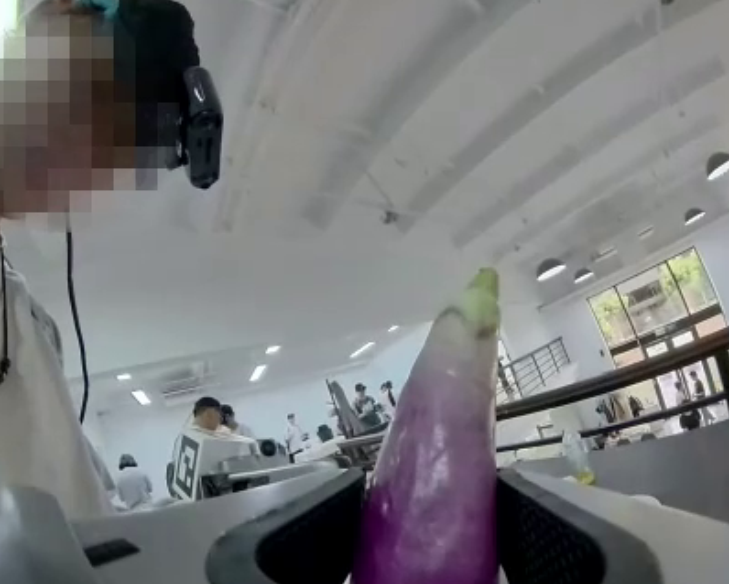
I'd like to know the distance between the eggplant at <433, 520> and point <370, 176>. around 3.63 metres
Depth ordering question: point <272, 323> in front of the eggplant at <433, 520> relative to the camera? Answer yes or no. no
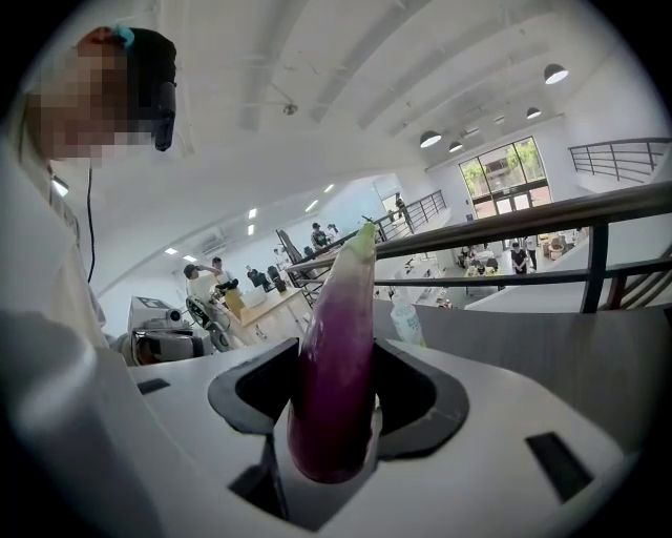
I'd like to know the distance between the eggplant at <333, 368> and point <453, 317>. around 0.59 metres
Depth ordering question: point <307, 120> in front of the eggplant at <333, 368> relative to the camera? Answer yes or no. no
